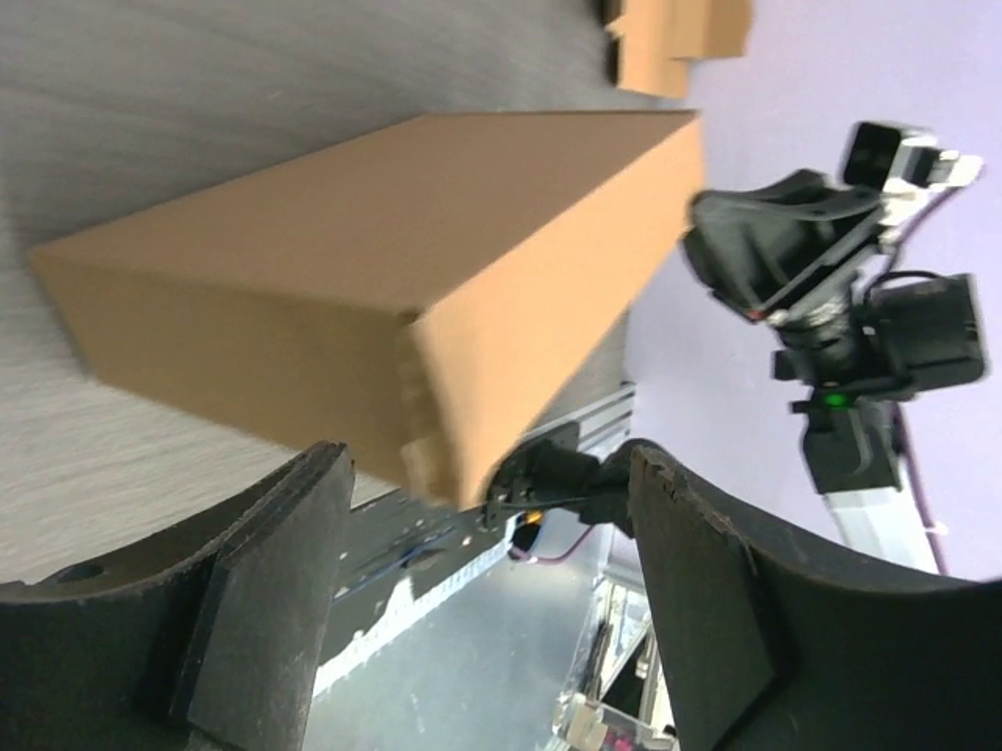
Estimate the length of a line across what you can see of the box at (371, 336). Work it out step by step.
Physical span ≈ 25.3 cm
Opposite edges: (172, 404), (682, 231)
Span in pixels = √((682 − 172)² + (404 − 231)²) = 539 px
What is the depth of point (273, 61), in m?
0.31
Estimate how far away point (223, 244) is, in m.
0.21
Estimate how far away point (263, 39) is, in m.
0.30
